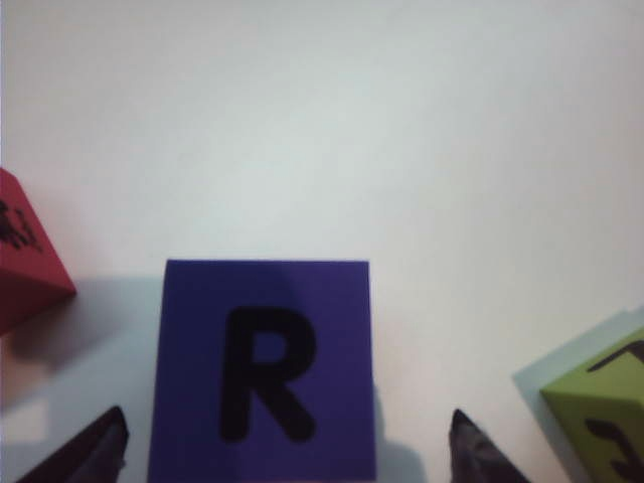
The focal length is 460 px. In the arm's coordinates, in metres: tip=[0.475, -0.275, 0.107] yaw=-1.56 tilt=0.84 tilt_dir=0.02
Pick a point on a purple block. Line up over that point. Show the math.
Purple block: at (199, 445)
Where the gripper would land: (289, 423)
Offset right in the picture ≈ -0.019 m
Offset up in the picture ≈ -0.005 m
Picture right, in the arm's axes = (cos(yaw), sin(yaw)) = (cos(-1.56), sin(-1.56)) = (0.011, -1.000)
Picture up, in the arm's axes = (-sin(yaw), cos(yaw)) = (1.000, 0.011)
Move = offset right × picture right + offset up × picture up = -0.019 × (0.011, -1.000) + (-0.005) × (1.000, 0.011) = (-0.005, 0.019) m
Target = tip + move = (0.475, -0.275) + (-0.005, 0.019) = (0.470, -0.256) m
Length of the move = √((-0.005)² + 0.019²) = 0.01965 m
Already lined up (within 0.02 m)? 0.01965 < 0.02, so yes
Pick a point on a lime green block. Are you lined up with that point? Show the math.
Lime green block: at (596, 401)
Where the gripper would land: (289, 423)
Offset right in the picture ≈ 0.084 m
Offset up in the picture ≈ 0.006 m
Picture right, in the arm's axes = (cos(yaw), sin(yaw)) = (cos(-1.56), sin(-1.56)) = (0.011, -1.000)
Picture up, in the arm's axes = (-sin(yaw), cos(yaw)) = (1.000, 0.011)
Move = offset right × picture right + offset up × picture up = 0.084 × (0.011, -1.000) + 0.006 × (1.000, 0.011) = (0.007, -0.084) m
Target = tip + move = (0.475, -0.275) + (0.007, -0.084) = (0.482, -0.359) m
Length of the move = √(0.007² + (-0.084)²) = 0.084 m
Lined up (within 0.02 m)? 0.084 ≥ 0.02, so no
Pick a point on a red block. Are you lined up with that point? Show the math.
Red block: at (34, 279)
Where the gripper would land: (289, 423)
Offset right in the picture ≈ -0.078 m
Offset up in the picture ≈ 0.037 m
Picture right, in the arm's axes = (cos(yaw), sin(yaw)) = (cos(-1.56), sin(-1.56)) = (0.011, -1.000)
Picture up, in the arm's axes = (-sin(yaw), cos(yaw)) = (1.000, 0.011)
Move = offset right × picture right + offset up × picture up = -0.078 × (0.011, -1.000) + 0.037 × (1.000, 0.011) = (0.036, 0.078) m
Target = tip + move = (0.475, -0.275) + (0.036, 0.078) = (0.511, -0.197) m
Length of the move = √(0.036² + 0.078²) = 0.086 m
Lined up (within 0.02 m)? 0.086 ≥ 0.02, so no
